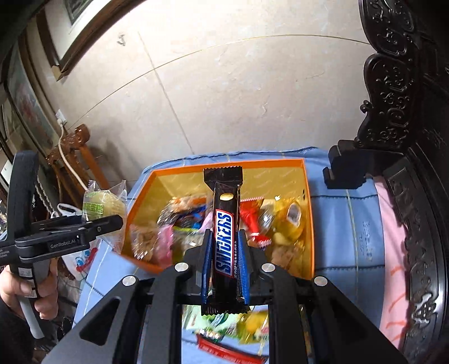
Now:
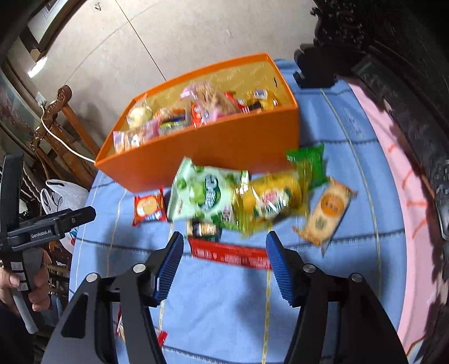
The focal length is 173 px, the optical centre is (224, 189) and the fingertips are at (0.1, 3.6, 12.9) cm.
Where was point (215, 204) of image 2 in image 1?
[222, 321]
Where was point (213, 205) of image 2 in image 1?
[221, 322]
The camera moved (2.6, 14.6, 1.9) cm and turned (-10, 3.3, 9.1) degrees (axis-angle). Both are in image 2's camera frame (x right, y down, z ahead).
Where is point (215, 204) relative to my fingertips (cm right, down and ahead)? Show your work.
Match in image 1: (222, 321)
Lens distortion: too large to triangulate
Depth by eye ≈ 22.6 cm
Right of the camera = (x - centre x) · depth / focal length = (215 - 224) · 22.6 / 173 = -1.2 cm
Down from the camera = (y - centre y) · depth / focal length = (204 - 189) · 22.6 / 173 = 2.0 cm
Offset = (right, down, depth) - fingertips = (-1.2, 2.0, 22.6) - (0.1, 3.6, 12.9) = (-1.3, -1.6, 9.7) cm
If I closed now, would that point be between the fingertips? no
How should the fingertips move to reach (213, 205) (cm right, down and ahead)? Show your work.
Match in image 1: (221, 322)
Lens distortion: too large to triangulate
Depth by eye ≈ 22.5 cm
Right of the camera = (x - centre x) · depth / focal length = (213 - 224) · 22.5 / 173 = -1.4 cm
Down from the camera = (y - centre y) · depth / focal length = (205 - 189) · 22.5 / 173 = 2.1 cm
Offset = (right, down, depth) - fingertips = (-1.4, 2.1, 22.5) - (0.1, 3.6, 12.9) = (-1.5, -1.5, 9.6) cm
If I closed now, would that point be between the fingertips? no
